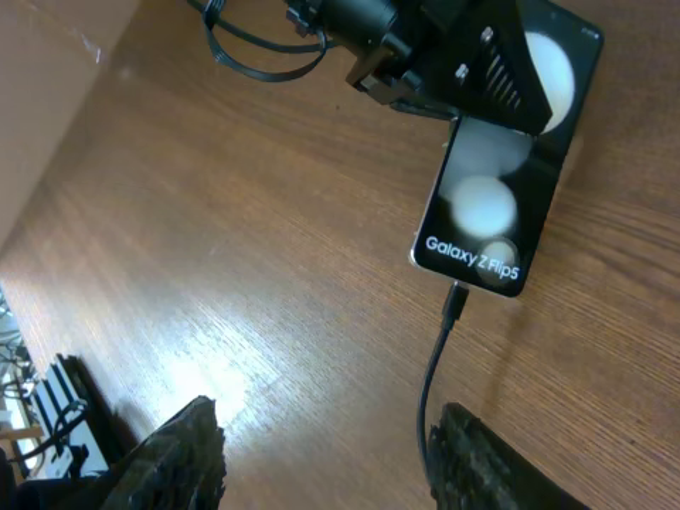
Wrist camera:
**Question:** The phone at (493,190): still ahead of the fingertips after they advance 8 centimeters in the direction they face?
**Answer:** yep

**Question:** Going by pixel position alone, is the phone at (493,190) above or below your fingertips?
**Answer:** above

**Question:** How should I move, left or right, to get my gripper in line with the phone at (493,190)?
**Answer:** right

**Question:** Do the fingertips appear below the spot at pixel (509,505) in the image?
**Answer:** nope

